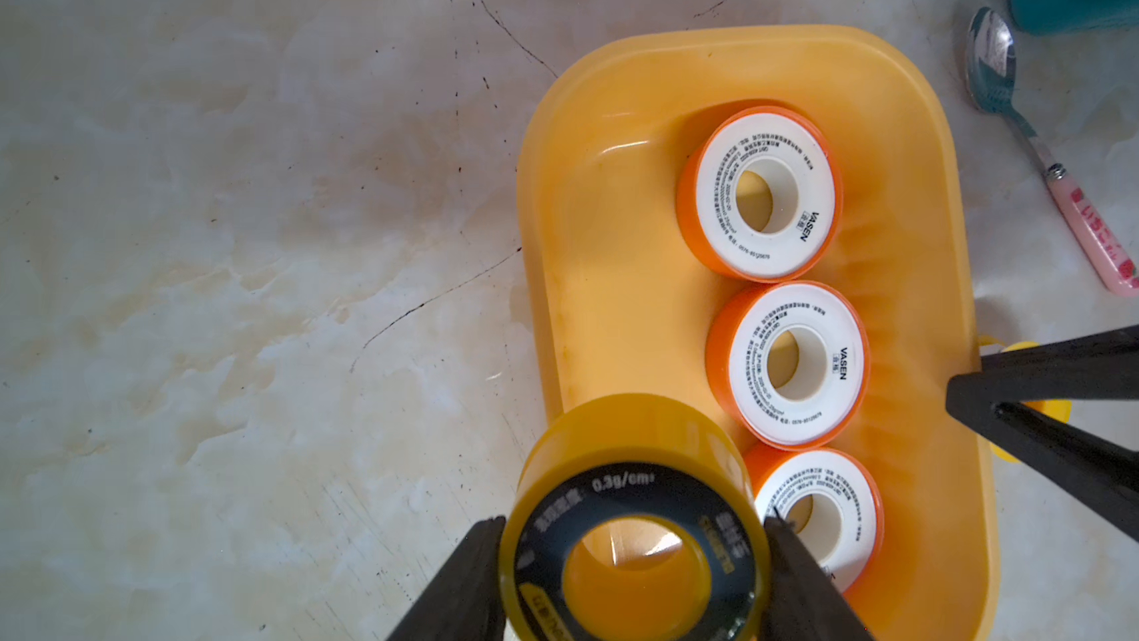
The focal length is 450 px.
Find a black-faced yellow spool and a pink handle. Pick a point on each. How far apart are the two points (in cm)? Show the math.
Black-faced yellow spool: at (638, 625), depth ≈ 8.8 cm
Pink handle: at (1095, 238), depth ≈ 24.1 cm
Offset across the image ≈ 26.8 cm
Depth offset = 24.1 - 8.8 = 15.3 cm
Distance = sqrt(offset across the image^2 + depth offset^2) = sqrt(26.8^2 + 15.3^2) = 30.9 cm
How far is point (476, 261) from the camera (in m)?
0.197
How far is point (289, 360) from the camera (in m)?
0.185
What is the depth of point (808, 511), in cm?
21.4
